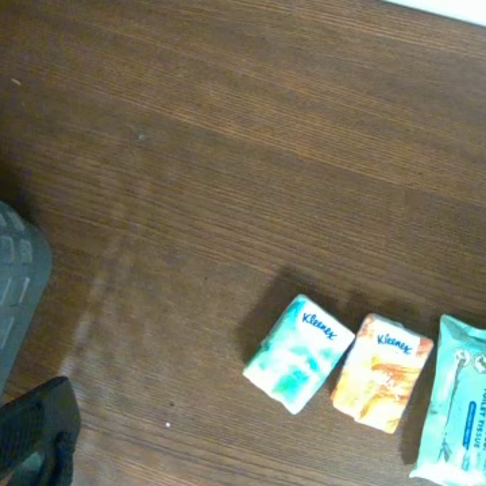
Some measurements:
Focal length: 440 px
**would 0.09 m of forward travel leave the gripper short of the packet at (386, 358)
A. No B. Yes**
B.

